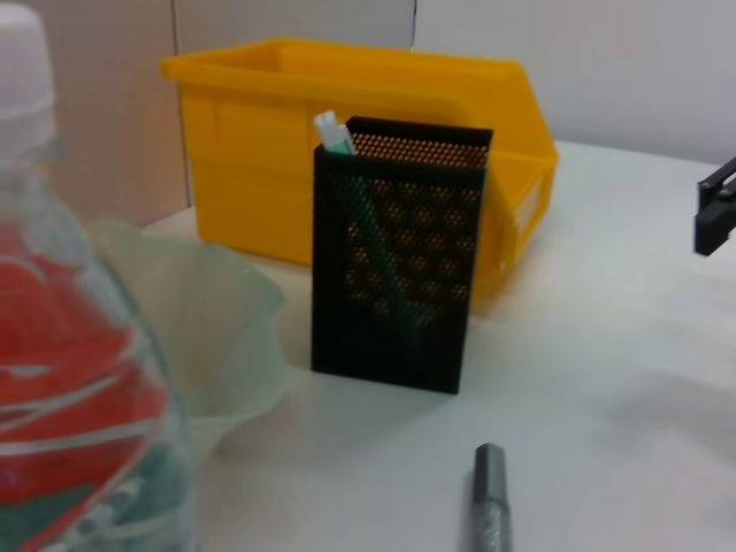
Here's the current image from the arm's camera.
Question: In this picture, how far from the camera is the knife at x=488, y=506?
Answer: 9.6 inches

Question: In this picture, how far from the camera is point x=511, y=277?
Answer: 17.6 inches

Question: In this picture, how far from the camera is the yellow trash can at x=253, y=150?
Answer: 16.5 inches

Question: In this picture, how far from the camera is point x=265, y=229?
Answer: 17.5 inches

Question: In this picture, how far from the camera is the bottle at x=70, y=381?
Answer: 3.9 inches

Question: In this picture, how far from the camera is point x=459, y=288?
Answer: 12.0 inches

